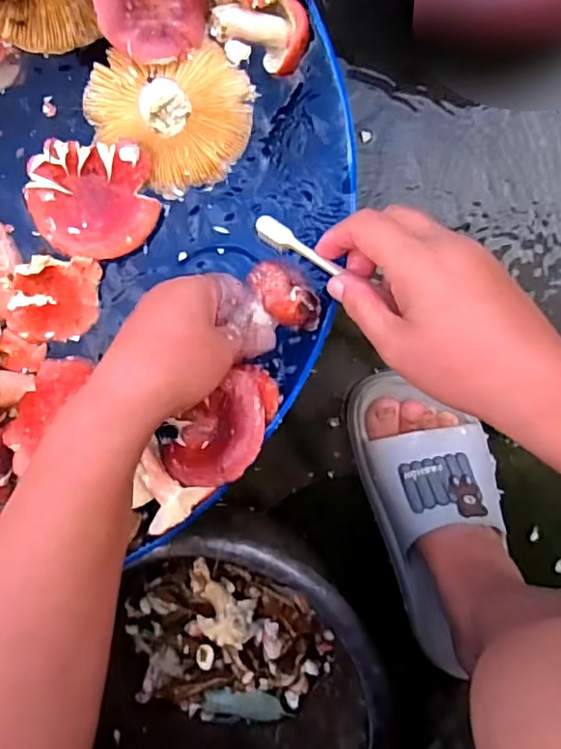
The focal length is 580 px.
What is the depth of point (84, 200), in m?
0.38
